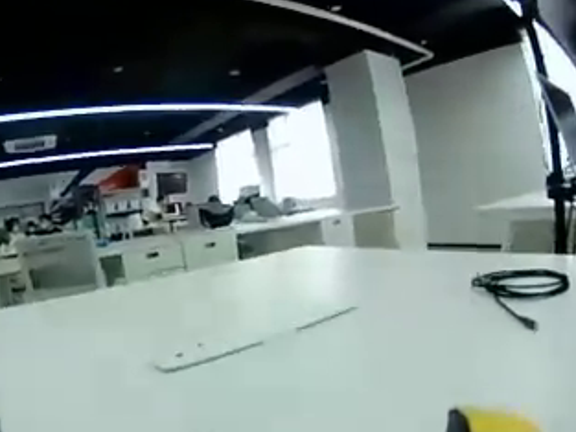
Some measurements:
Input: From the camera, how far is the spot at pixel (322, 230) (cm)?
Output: around 321.8 cm
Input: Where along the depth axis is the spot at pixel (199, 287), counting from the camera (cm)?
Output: around 82.9 cm
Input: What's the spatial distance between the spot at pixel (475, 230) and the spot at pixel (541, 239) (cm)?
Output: around 316.4 cm
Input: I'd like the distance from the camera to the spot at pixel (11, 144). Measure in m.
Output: around 4.623 m
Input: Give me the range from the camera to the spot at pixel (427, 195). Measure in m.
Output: around 5.565 m
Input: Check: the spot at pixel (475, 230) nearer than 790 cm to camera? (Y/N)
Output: Y
